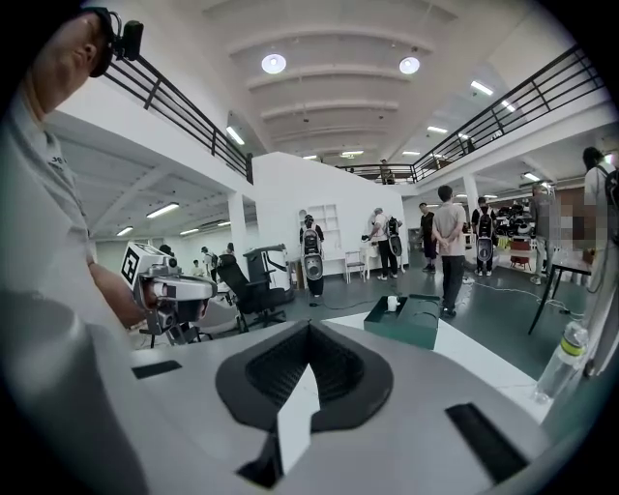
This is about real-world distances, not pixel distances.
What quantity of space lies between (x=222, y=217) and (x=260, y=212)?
2508 mm

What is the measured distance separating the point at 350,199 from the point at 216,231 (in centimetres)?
570.4

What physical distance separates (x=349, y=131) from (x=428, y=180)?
14.089ft

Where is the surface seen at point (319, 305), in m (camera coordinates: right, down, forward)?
(0.155, 0.947, 2.358)

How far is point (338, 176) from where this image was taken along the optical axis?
3468 millimetres

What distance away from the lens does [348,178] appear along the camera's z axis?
3.465 meters

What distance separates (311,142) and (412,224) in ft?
20.654

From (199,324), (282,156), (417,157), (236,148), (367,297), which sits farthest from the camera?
(417,157)

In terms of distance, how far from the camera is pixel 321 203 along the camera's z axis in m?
3.540

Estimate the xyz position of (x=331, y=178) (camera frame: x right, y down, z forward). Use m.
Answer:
(0.530, -1.790, 3.481)

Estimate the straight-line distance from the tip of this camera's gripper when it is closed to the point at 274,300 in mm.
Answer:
1788

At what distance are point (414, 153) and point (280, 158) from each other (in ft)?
26.191

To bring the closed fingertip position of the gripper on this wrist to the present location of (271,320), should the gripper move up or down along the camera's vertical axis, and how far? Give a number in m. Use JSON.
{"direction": "down", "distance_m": 0.886}

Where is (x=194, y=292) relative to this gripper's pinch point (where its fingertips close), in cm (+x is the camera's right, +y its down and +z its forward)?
(-16.3, 1.1, 7.1)

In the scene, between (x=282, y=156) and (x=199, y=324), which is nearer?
(x=199, y=324)

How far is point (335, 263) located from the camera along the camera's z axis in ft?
12.340

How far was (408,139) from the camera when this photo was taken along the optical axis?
183.76 inches

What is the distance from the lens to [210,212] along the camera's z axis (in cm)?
439.1

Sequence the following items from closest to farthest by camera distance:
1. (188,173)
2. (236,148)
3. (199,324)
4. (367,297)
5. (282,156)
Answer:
(199,324) → (188,173) → (367,297) → (236,148) → (282,156)

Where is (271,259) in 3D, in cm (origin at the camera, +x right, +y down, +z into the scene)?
(-68.4, 19.1, 250.2)

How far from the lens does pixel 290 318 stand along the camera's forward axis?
2023mm

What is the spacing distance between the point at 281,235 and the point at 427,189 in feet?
17.145

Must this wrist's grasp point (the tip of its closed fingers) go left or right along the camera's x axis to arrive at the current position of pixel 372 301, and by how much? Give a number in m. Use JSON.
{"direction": "right", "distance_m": 1.018}

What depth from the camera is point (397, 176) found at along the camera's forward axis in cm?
515.9

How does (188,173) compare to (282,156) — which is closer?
(188,173)

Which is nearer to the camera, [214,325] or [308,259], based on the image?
[214,325]

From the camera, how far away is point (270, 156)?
352.6 cm
